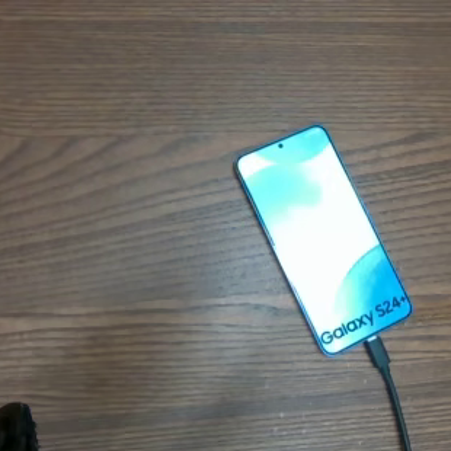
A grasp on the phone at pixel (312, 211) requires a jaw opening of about 2.9 inches.
